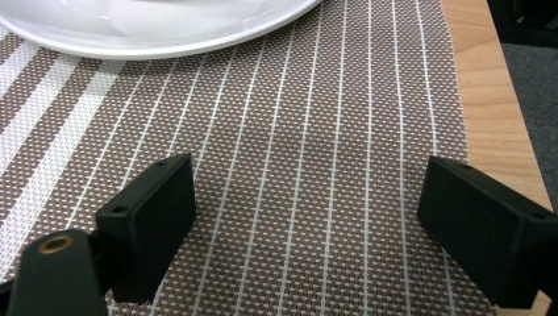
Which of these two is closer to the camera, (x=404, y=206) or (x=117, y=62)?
(x=404, y=206)

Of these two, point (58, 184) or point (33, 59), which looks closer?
point (58, 184)

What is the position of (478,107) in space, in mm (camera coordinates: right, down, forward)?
(87, -22, 123)

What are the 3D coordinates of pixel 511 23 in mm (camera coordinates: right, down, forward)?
(826, -478, 1008)

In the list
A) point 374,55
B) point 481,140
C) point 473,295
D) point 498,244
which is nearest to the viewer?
point 498,244

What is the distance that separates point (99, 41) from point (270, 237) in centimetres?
11.1

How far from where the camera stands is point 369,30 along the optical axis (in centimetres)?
14.5

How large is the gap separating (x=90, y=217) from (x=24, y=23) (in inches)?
3.75

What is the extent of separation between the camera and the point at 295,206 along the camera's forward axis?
0.335ft

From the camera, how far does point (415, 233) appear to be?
97mm

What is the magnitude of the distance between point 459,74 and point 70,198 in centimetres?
17.2

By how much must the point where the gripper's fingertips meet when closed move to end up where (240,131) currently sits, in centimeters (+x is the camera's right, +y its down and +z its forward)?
(-2.4, -1.7, 0.5)

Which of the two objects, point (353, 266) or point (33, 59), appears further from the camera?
point (33, 59)

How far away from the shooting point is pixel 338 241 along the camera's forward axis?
96mm

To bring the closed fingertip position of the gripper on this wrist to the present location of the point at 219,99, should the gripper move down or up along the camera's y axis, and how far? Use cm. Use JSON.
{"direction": "up", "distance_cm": 3.2}

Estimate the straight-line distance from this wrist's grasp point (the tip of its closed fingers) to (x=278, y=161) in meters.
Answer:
0.01

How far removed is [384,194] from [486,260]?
0.135 ft

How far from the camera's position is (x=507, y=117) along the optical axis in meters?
0.12

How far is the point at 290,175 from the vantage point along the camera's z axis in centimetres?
10.8

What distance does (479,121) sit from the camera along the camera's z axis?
0.393 feet

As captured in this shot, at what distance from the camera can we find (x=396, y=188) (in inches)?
4.13

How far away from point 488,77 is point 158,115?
0.493ft

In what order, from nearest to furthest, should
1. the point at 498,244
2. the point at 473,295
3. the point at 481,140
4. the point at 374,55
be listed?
the point at 498,244 → the point at 473,295 → the point at 481,140 → the point at 374,55

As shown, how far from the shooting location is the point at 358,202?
103 mm

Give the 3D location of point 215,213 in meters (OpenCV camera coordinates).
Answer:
(-0.022, 0.020, 0.101)

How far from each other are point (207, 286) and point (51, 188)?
0.230ft

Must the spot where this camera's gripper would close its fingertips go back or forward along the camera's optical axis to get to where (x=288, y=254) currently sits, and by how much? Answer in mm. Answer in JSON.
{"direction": "back", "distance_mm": 18}
